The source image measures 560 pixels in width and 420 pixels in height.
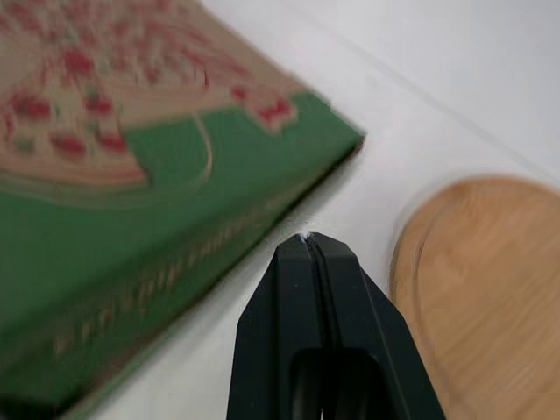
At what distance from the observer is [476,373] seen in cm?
18.5

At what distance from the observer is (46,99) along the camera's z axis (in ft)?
0.373

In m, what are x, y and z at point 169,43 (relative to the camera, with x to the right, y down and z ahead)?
(-0.059, -0.089, 0.183)

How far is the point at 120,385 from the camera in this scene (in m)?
0.157

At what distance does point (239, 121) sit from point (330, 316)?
0.115 meters

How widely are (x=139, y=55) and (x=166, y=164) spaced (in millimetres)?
78

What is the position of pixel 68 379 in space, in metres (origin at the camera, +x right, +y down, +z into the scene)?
(-0.069, 0.055, 0.111)

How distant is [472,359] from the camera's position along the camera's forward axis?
188 mm

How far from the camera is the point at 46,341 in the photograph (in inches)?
3.25

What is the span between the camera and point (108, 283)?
0.287ft

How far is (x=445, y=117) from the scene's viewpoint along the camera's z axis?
279 millimetres

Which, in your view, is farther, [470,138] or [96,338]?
[470,138]

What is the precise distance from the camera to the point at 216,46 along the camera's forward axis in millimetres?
207

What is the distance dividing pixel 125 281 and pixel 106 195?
25 mm

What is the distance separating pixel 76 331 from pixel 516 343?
222mm

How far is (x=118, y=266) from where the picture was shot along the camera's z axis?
87mm

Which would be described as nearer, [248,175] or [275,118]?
[248,175]

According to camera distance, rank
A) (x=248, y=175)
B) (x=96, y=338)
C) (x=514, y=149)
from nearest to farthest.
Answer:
(x=96, y=338) → (x=248, y=175) → (x=514, y=149)

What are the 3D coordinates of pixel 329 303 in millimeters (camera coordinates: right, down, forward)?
(10, 18, 67)

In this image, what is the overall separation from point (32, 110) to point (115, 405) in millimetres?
128

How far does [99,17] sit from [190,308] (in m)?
0.152

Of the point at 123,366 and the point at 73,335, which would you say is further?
the point at 123,366

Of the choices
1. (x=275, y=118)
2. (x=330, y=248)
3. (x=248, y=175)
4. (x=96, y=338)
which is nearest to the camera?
(x=330, y=248)
